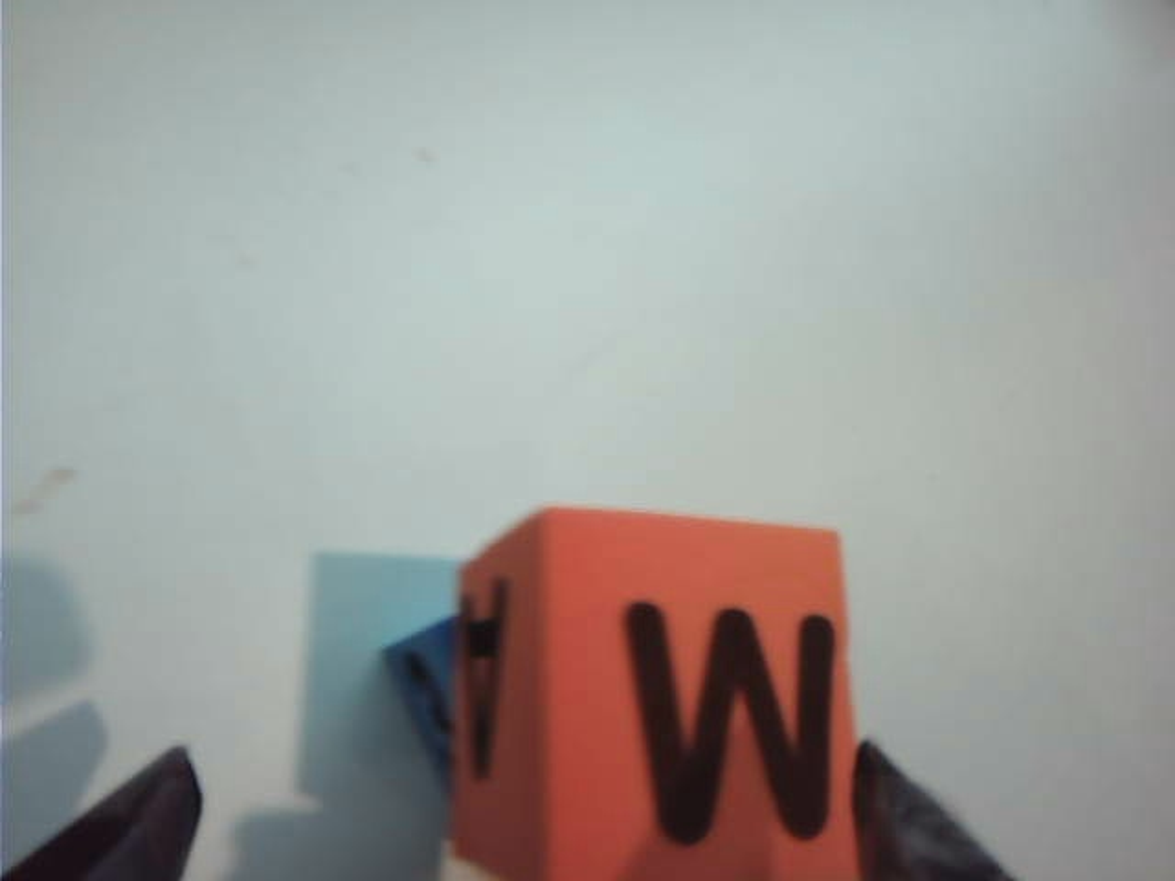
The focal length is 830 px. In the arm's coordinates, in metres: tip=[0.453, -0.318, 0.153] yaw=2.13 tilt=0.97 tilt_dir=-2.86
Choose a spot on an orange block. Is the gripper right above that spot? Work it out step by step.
Orange block: at (660, 718)
Going straight down, the gripper lands at: (375, 787)
Offset right in the picture: about 0.021 m
Offset up in the picture: about 0.008 m
Picture right, in the arm's axes = (cos(yaw), sin(yaw)) = (cos(2.13), sin(2.13)) = (-0.531, 0.848)
Picture up, in the arm's axes = (-sin(yaw), cos(yaw)) = (-0.848, -0.531)
Move = offset right * picture right + offset up * picture up = 0.021 * (-0.531, 0.848) + 0.008 * (-0.848, -0.531) = (-0.018, 0.014) m
Target = tip + move = (0.453, -0.318) + (-0.018, 0.014) = (0.435, -0.304) m
Distance to move = sqrt((-0.018)^2 + 0.014^2) = 0.023 m
Lined up (within 0.02 m)? 0.023 >= 0.02, so no
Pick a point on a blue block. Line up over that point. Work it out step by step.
Blue block: at (426, 687)
Going straight down, the gripper lands at: (375, 787)
Offset right in the picture: about 0.004 m
Offset up in the picture: about 0.019 m
Picture right, in the arm's axes = (cos(yaw), sin(yaw)) = (cos(2.13), sin(2.13)) = (-0.531, 0.848)
Picture up, in the arm's axes = (-sin(yaw), cos(yaw)) = (-0.848, -0.531)
Move = offset right * picture right + offset up * picture up = 0.004 * (-0.531, 0.848) + 0.019 * (-0.848, -0.531) = (-0.018, -0.007) m
Target = tip + move = (0.453, -0.318) + (-0.018, -0.007) = (0.435, -0.325) m
Distance to move = sqrt((-0.018)^2 + (-0.007)^2) = 0.019 m
Lined up already (within 0.02 m)? 0.019 < 0.02, so yes
